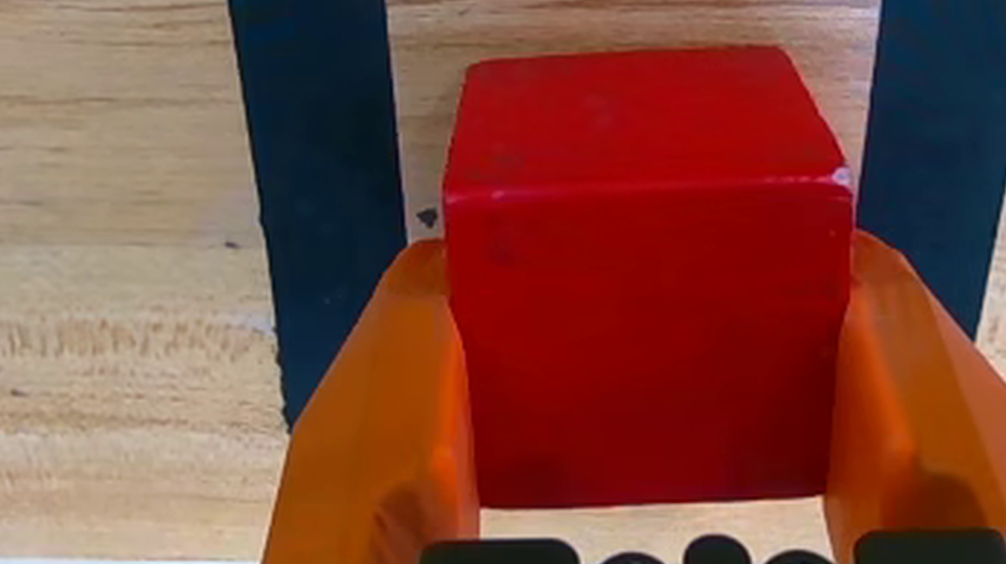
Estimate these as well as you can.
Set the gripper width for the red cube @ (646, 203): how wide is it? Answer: About 3.9 centimeters
